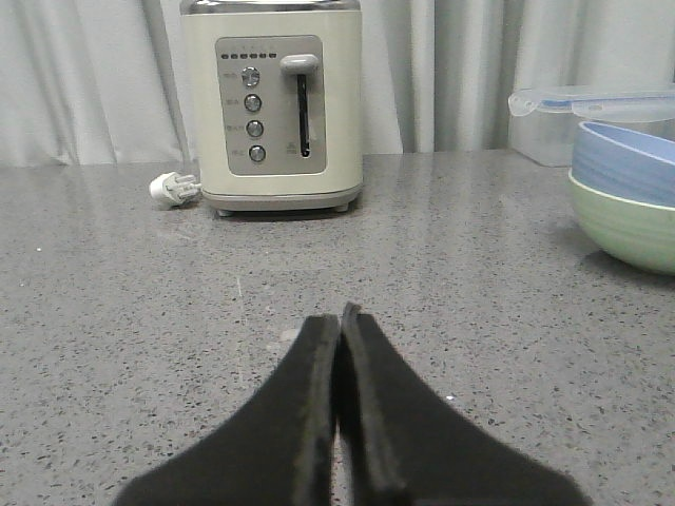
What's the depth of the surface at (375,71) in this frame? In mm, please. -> 656
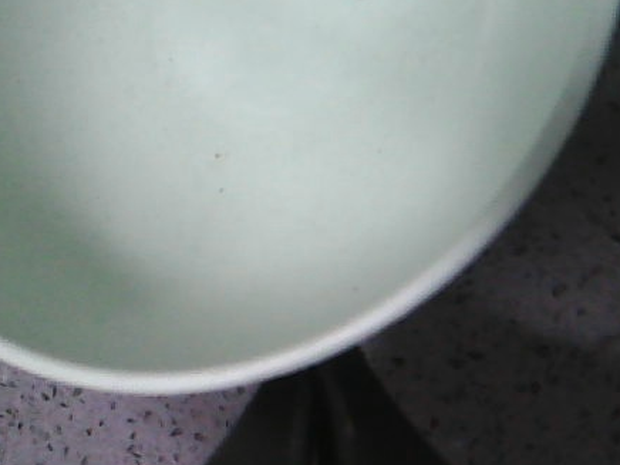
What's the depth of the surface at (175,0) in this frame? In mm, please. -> 150
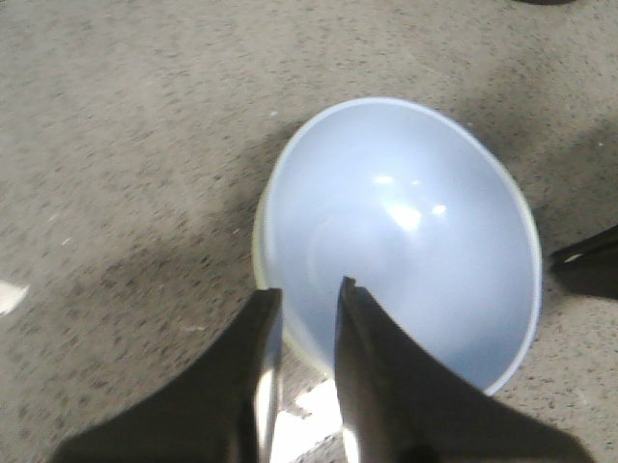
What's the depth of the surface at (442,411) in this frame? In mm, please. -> 66
